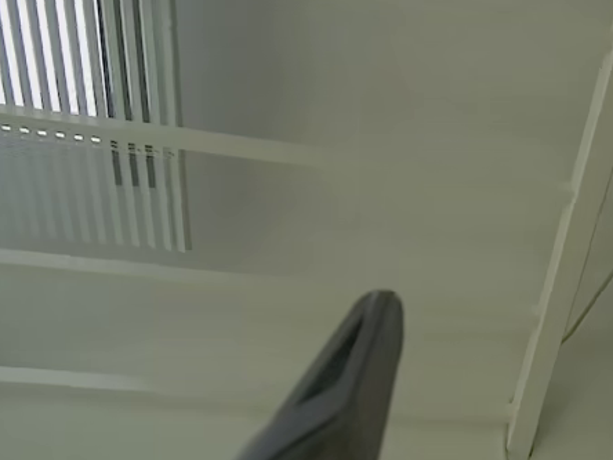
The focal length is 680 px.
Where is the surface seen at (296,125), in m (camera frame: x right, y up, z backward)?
(-0.010, 0.159, -1.085)

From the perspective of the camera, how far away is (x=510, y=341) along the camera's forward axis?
1070mm

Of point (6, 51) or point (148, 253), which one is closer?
point (6, 51)

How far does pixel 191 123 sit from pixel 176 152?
113 mm

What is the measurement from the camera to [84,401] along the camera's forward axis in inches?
43.46

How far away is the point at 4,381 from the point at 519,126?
32.53 inches

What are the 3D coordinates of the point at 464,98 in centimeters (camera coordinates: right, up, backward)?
(23.7, 20.1, -101.7)

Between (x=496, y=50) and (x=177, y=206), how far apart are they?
0.509 m

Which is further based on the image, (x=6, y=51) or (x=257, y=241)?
(x=257, y=241)

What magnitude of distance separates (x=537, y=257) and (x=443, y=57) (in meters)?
0.366

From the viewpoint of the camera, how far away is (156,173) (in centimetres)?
103.5

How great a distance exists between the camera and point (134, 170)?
1038 millimetres

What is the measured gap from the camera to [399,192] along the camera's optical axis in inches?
42.68

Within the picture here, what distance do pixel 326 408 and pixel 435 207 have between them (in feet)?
3.376

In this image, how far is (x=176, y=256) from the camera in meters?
1.167

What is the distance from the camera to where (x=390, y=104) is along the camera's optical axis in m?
1.044

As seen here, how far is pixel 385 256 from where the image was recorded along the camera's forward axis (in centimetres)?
113.5

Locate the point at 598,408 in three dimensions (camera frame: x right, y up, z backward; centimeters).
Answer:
(47.3, -29.7, -103.4)

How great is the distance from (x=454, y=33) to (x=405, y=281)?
0.411m

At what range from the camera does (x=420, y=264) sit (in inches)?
44.53
